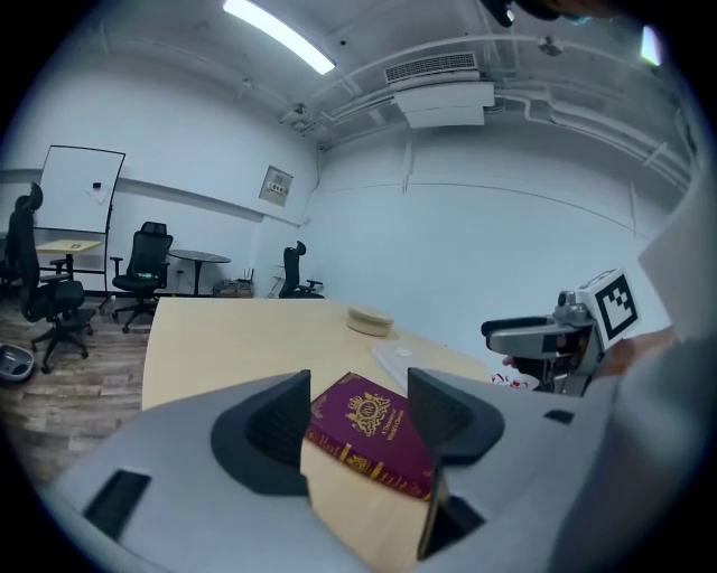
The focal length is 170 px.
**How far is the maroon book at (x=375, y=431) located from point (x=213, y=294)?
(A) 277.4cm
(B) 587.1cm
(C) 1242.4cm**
(A) 277.4cm

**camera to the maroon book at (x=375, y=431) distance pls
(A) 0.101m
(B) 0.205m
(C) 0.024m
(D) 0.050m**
(B) 0.205m

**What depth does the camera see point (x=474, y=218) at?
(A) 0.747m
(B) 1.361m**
(B) 1.361m

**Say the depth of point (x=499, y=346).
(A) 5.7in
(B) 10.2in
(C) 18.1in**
(A) 5.7in

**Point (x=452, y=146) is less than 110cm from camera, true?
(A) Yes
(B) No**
(B) No

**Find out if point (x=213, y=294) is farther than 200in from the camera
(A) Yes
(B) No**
(B) No

